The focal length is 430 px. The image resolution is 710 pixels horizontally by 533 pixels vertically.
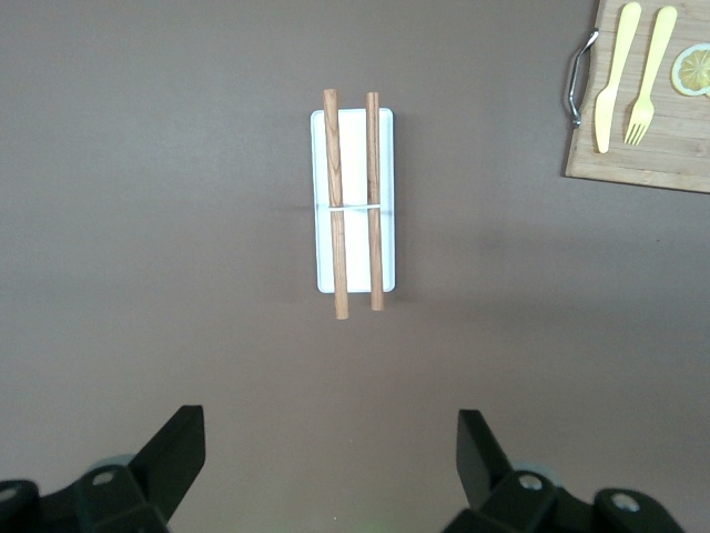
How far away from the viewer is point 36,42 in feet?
1.79

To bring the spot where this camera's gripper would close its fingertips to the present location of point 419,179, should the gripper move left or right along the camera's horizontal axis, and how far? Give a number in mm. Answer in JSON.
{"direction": "right", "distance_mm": 92}

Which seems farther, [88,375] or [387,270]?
[88,375]

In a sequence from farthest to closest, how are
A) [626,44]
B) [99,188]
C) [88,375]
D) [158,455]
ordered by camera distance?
1. [88,375]
2. [99,188]
3. [626,44]
4. [158,455]

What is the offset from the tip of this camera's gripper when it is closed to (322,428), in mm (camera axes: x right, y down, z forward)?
(-44, 173, 480)

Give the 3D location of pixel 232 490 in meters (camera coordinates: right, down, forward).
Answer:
(-0.197, 0.342, 0.668)

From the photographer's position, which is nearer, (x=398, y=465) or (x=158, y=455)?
(x=158, y=455)

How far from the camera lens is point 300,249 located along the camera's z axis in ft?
1.94

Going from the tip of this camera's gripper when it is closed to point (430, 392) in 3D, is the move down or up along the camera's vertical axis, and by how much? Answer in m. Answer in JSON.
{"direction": "down", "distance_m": 0.115}

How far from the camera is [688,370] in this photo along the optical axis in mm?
614

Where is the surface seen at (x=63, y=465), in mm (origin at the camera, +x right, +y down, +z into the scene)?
(-460, 303, 665)

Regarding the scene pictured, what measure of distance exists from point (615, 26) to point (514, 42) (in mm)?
118

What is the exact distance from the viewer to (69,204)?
0.59 metres

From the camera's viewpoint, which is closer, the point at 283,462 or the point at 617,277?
the point at 617,277

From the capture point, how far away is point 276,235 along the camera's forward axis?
0.59 m

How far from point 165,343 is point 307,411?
23.0 centimetres

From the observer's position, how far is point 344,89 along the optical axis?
0.55 m

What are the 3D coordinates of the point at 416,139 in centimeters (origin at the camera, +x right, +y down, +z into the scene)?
(7.6, -17.2, 56.2)

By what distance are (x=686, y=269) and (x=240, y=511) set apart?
0.75 m

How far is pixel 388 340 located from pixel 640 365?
36.5 centimetres

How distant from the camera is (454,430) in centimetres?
63.9

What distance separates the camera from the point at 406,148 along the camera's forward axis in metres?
0.56

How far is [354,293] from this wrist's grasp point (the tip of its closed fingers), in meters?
0.44

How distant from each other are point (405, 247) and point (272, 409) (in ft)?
1.02

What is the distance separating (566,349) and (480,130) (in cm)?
33.0

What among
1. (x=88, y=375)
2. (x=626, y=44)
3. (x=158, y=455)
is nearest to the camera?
(x=158, y=455)

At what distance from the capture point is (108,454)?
659 millimetres
